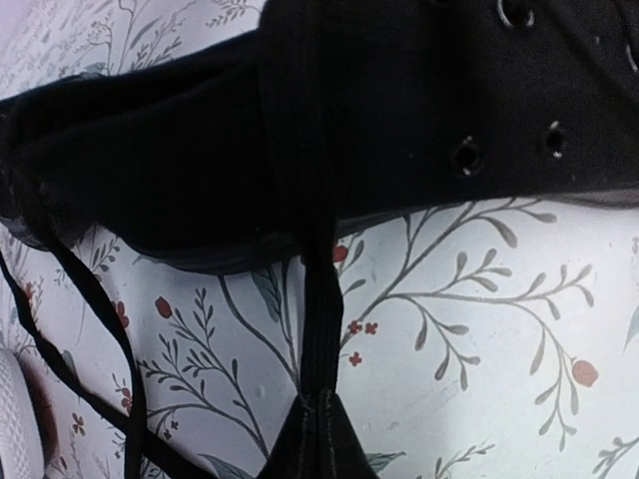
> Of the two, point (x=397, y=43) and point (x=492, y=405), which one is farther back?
Point (x=492, y=405).
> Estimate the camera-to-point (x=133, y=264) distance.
12.9 cm.
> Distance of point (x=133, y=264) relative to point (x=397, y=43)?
12.9 cm.
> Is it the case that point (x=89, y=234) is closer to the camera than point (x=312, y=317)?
No.
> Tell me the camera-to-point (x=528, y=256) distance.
8.7 cm.
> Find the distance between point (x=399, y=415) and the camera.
8.9 cm.
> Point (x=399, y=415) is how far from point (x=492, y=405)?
2.8 cm.
